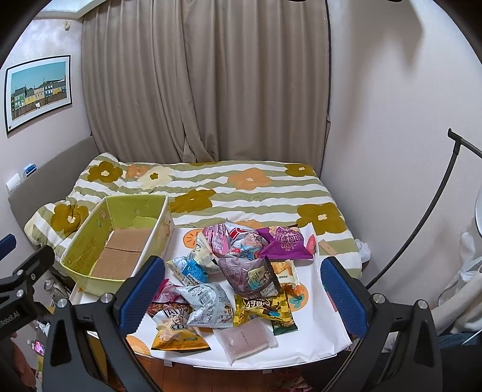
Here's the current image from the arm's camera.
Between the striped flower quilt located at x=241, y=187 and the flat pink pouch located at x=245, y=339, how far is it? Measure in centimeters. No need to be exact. distance from the flat pink pouch located at x=245, y=339 to the striped flower quilt located at x=241, y=187 is roughly 93 cm
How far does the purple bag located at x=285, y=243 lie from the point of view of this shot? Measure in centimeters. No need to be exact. In camera coordinates, the purple bag located at x=285, y=243 has a depth of 44 cm.
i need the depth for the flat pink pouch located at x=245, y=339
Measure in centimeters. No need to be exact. The flat pink pouch located at x=245, y=339 is at a depth of 28 cm.
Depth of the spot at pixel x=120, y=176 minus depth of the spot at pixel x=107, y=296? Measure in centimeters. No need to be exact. Behind the spot at pixel x=107, y=296, at a greater camera distance, sits the spot at pixel x=120, y=176, by 113 cm.
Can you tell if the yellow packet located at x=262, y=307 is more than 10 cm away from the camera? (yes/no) yes
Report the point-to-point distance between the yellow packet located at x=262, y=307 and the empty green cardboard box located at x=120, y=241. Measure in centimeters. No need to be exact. The actual distance between the yellow packet located at x=262, y=307 and the empty green cardboard box located at x=120, y=241 is close to 49 cm.
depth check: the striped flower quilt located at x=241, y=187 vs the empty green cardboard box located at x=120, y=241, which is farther From the camera's viewpoint, the farther of the striped flower quilt located at x=241, y=187 and the empty green cardboard box located at x=120, y=241 is the striped flower quilt.
